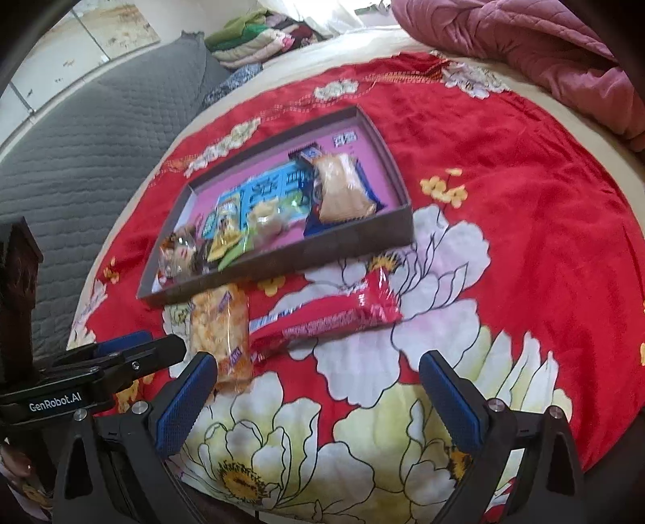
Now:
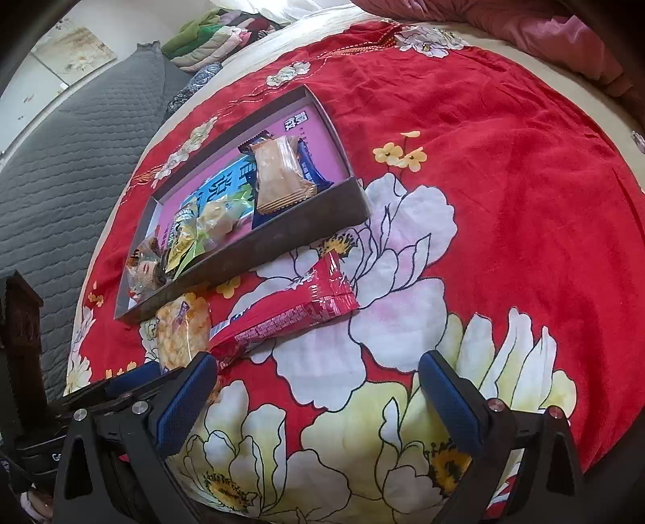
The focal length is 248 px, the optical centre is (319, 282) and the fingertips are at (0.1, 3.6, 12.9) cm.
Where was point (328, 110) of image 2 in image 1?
[381, 136]
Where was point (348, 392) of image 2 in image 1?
[379, 391]
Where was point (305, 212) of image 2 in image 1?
[356, 228]
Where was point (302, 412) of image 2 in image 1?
[336, 407]
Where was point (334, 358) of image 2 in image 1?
[374, 360]
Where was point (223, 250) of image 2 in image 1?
[275, 250]
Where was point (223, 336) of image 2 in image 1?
[269, 330]
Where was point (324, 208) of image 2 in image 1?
[373, 227]
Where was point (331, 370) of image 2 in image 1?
[370, 370]
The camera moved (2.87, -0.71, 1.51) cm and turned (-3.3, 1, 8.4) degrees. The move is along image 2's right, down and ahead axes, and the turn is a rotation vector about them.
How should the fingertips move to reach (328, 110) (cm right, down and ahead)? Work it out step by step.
Same point in image 1: (381, 136)
Lens distortion: too large to triangulate
Estimated depth ≈ 23.3 cm
Right of the camera ≈ 1.0 cm
Down from the camera ≈ -19.5 cm
Offset = (right, down, depth) − fingertips = (1.0, -19.5, 23.3) − (0.1, 3.6, 12.9) = (0.9, -23.1, 10.4) cm
Between the fingers? no
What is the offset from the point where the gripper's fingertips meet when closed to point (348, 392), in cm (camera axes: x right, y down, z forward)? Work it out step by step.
Same point in image 1: (379, 391)
Lens distortion: too large to triangulate
Estimated depth ≈ 11.3 cm
Right of the camera ≈ 1.4 cm
Down from the camera ≈ 5.4 cm
Offset = (right, down, depth) − fingertips = (1.4, 5.4, 11.3) − (0.1, 3.6, 12.9) = (1.3, 1.8, -1.6) cm
Between the fingers? maybe
